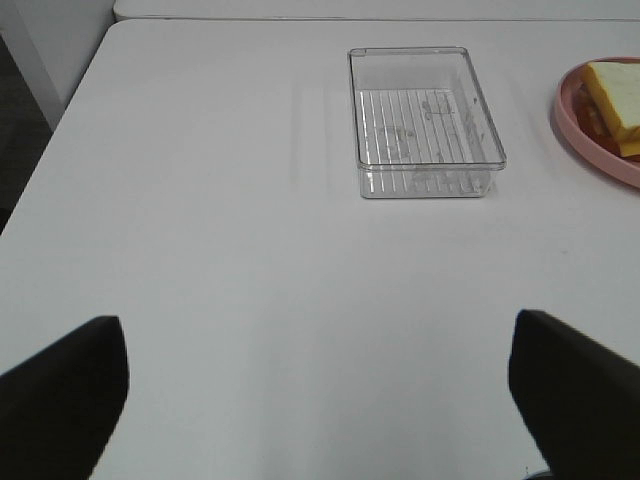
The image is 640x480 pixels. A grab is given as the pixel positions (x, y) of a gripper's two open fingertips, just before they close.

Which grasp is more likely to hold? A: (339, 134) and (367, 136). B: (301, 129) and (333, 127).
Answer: A

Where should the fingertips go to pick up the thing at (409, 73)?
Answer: [[445, 110], [491, 106]]

